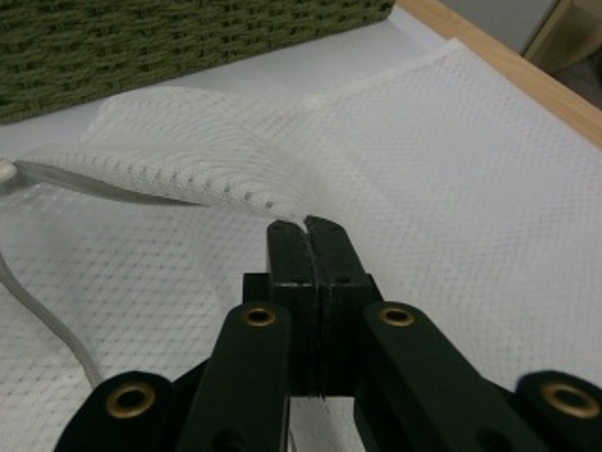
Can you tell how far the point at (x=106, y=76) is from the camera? about 286 millimetres
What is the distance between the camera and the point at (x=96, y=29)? about 259 millimetres
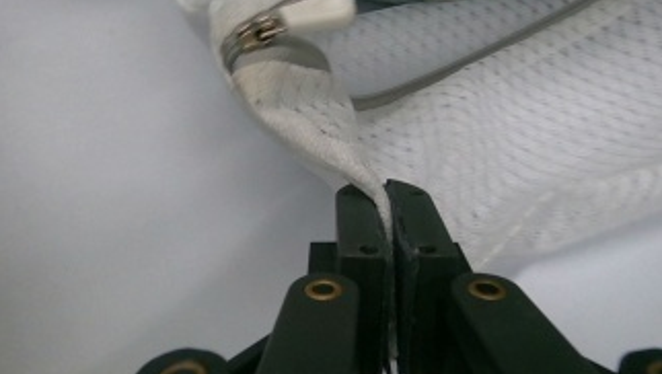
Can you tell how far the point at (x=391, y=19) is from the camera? about 182 millimetres
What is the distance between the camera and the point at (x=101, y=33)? about 202 millimetres
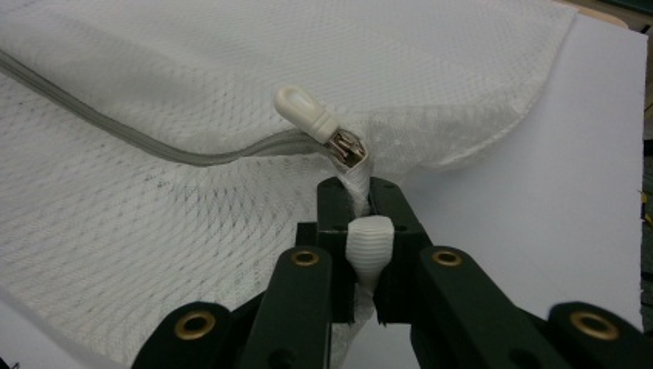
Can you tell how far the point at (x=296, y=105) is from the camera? about 88 millimetres
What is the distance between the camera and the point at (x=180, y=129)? about 190 millimetres
